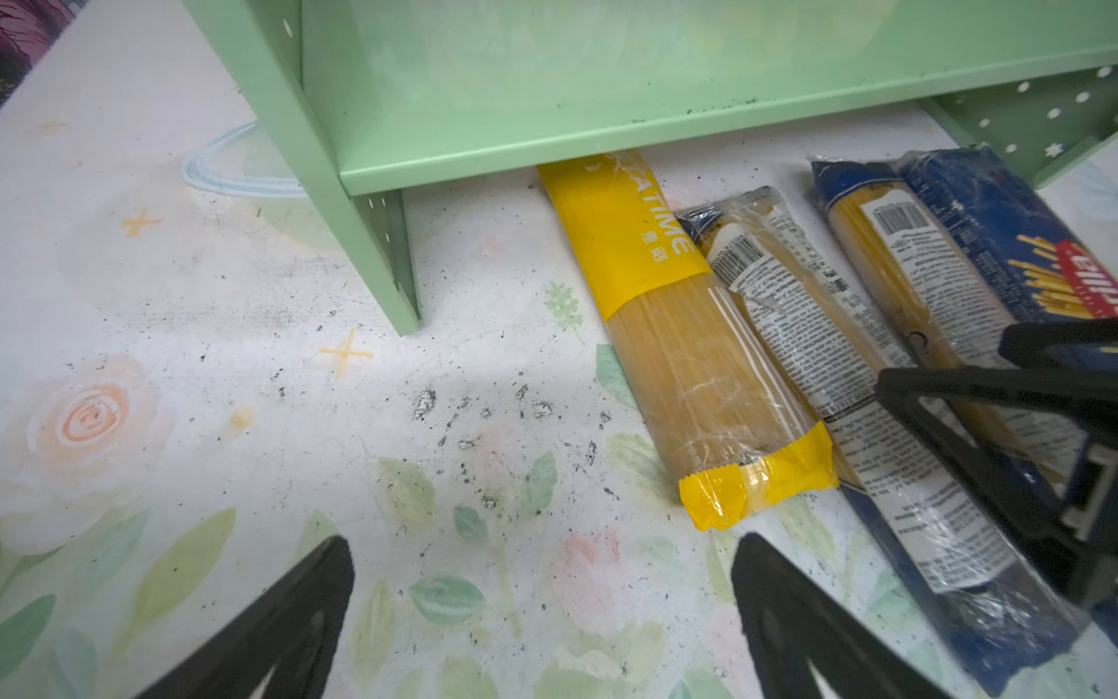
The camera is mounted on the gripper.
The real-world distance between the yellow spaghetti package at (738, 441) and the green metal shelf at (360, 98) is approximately 8.8 in.
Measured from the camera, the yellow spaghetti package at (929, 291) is 9.5 in away.
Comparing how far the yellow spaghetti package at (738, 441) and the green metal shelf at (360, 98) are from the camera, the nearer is the green metal shelf.
